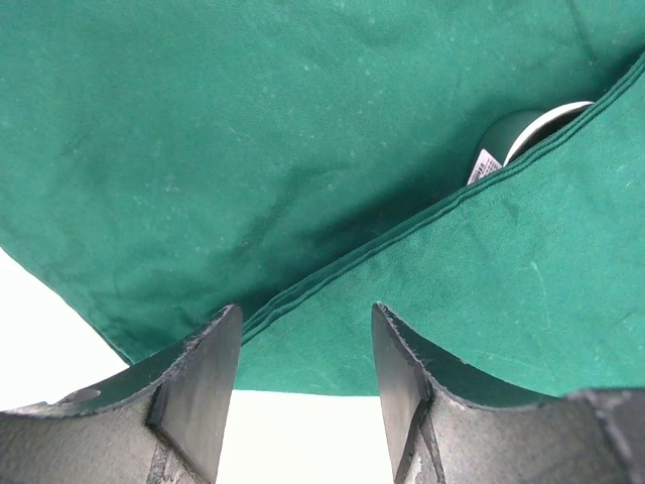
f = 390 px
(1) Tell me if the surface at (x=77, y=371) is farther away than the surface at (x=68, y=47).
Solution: yes
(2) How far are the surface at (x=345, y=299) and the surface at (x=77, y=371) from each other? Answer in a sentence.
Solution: It comes to 18.7 centimetres.
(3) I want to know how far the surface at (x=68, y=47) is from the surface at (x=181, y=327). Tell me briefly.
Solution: Approximately 15.2 centimetres.
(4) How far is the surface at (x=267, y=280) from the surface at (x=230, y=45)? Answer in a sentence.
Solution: The distance is about 12.1 centimetres.
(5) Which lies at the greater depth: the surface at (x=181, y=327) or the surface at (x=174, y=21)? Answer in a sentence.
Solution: The surface at (x=181, y=327) is further.
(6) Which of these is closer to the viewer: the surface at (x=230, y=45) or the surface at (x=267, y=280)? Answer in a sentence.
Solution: The surface at (x=230, y=45) is closest.
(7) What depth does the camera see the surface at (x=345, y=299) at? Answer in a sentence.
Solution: The camera is 18.1 centimetres from the surface at (x=345, y=299).
